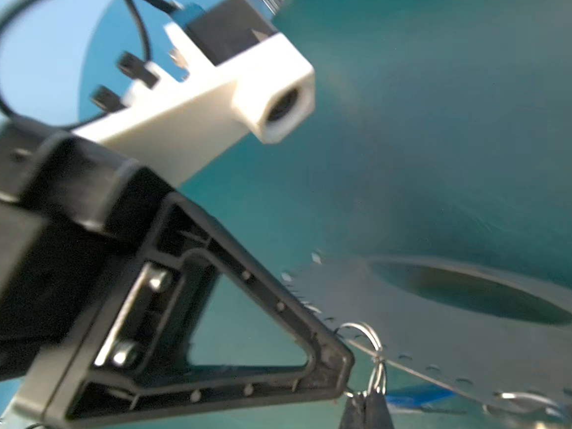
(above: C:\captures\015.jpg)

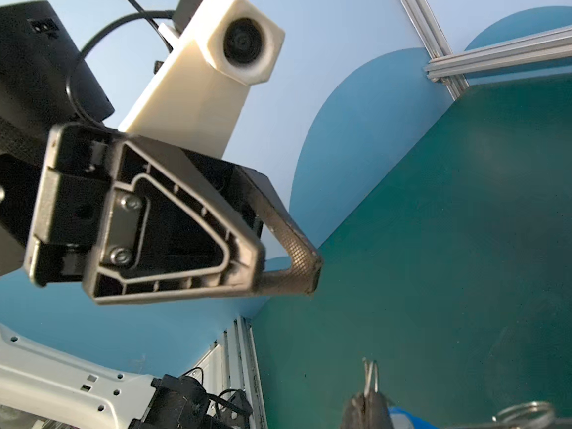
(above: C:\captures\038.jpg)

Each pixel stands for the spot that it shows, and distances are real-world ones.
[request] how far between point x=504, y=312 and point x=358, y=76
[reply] 560 mm
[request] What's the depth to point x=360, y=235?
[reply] 642 mm
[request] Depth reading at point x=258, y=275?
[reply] 124 mm
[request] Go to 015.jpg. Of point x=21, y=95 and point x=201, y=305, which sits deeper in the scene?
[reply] Point x=21, y=95
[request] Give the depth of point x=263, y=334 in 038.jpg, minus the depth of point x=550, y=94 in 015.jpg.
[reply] 465 mm
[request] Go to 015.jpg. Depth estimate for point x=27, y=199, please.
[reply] 89 mm
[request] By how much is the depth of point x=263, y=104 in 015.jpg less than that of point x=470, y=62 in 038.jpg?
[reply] 471 mm
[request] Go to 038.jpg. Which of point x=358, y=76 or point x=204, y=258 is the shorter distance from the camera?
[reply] Point x=204, y=258
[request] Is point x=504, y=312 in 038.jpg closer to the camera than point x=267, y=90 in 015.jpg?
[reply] No
